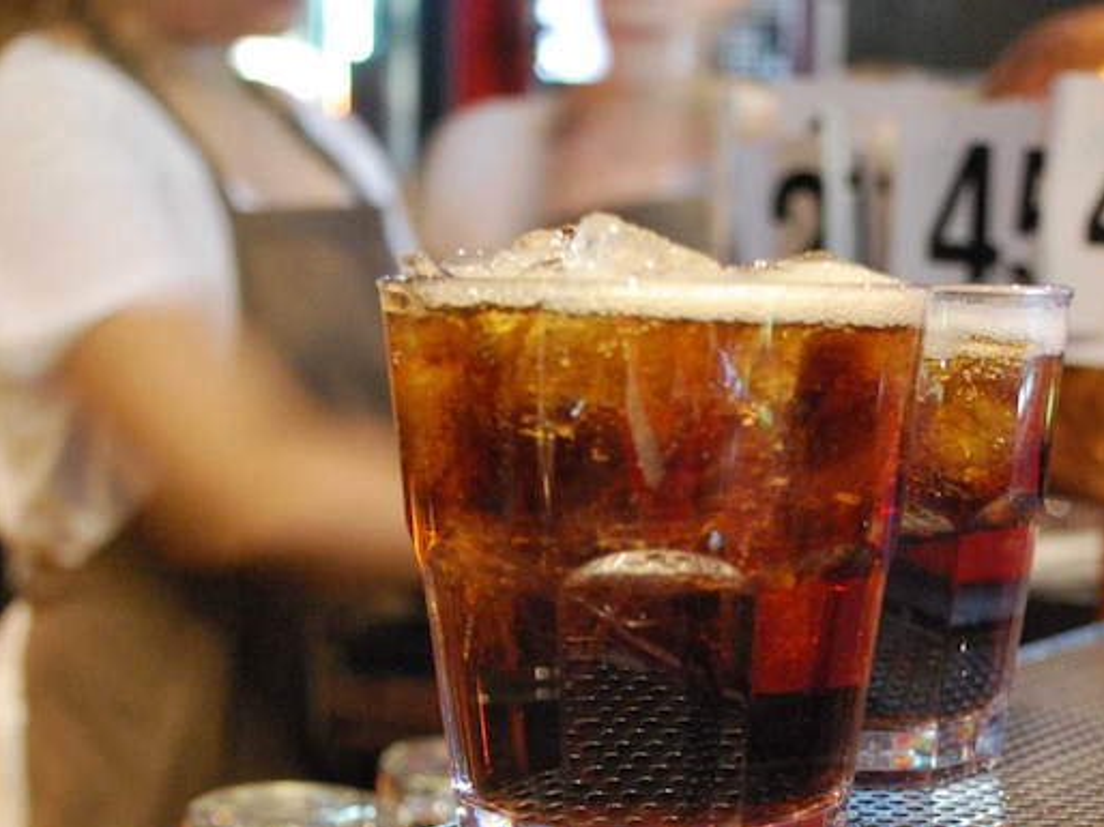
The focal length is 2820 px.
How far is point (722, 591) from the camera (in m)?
0.474
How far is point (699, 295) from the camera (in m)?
0.461
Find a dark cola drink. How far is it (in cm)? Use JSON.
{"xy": [651, 559], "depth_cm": 47.1}
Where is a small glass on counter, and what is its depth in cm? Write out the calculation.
Pixel: (963, 531)
Edge pixels: (920, 780), (1006, 286)
Size in the image = √((1006 - 920)² + (780 - 286)²) = 501 px
Real size ≈ 9.4 cm
Depth = focal length × real size / size in the image = 2820 × 9.4 / 501 = 52.9 cm
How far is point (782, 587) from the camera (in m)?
0.477
